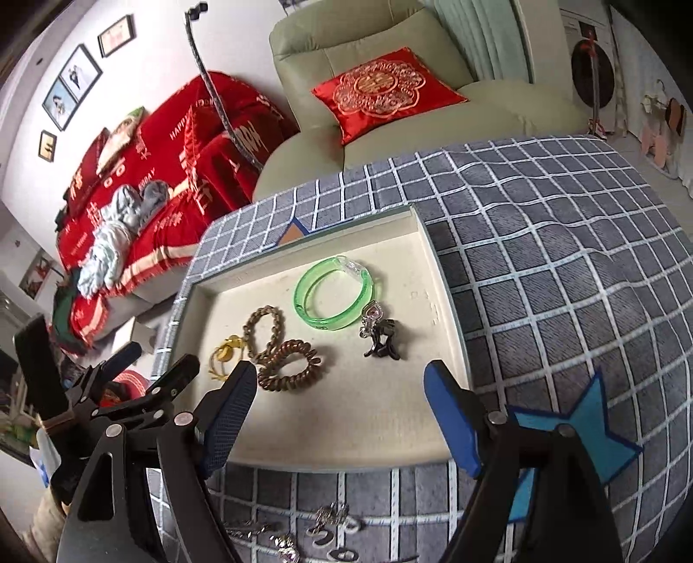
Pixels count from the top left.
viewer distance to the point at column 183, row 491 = 4.5 centimetres
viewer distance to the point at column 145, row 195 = 115.0 centimetres
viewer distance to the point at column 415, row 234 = 25.4 centimetres
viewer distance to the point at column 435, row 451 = 14.6 centimetres
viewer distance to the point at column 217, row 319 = 30.2 centimetres
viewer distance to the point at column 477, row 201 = 24.4 centimetres
